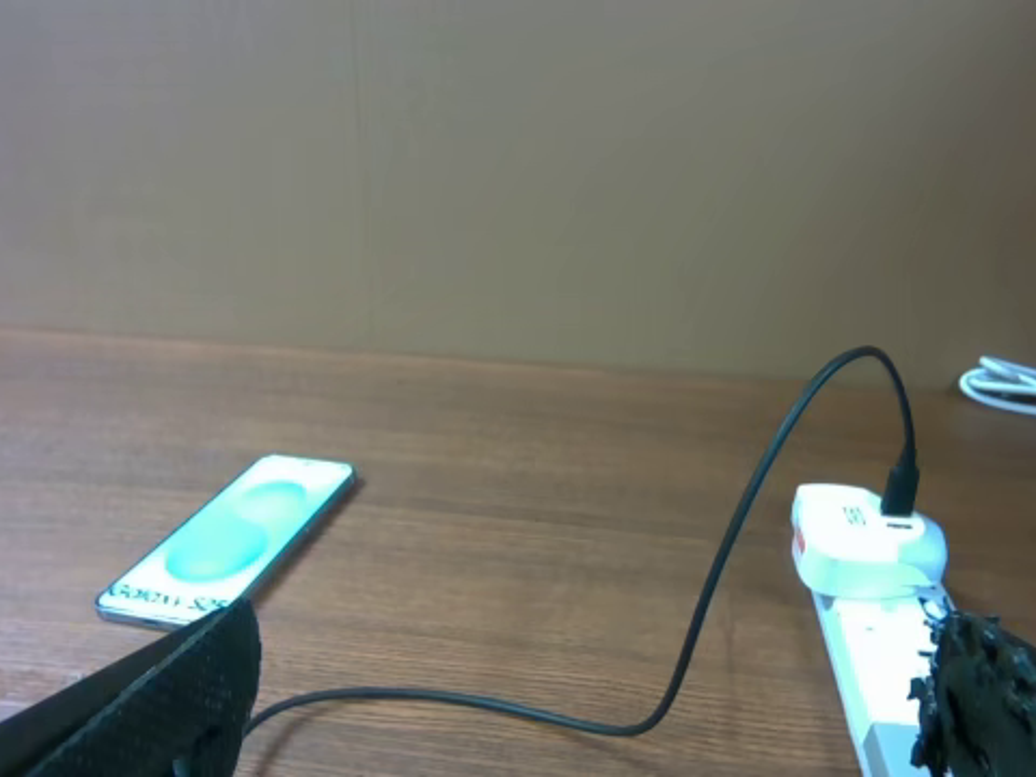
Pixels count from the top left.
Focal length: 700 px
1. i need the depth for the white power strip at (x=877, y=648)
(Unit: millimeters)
313 mm
